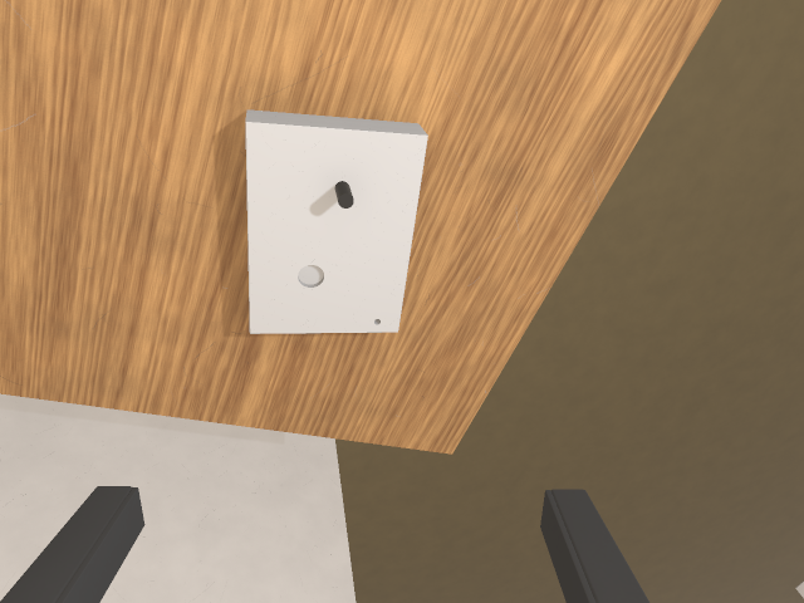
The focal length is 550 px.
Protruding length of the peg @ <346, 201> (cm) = 2.1
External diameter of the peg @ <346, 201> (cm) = 1.0
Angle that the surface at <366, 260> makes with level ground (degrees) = 0
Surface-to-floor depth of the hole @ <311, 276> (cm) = 0.4
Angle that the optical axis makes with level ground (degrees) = 55
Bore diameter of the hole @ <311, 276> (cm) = 1.8
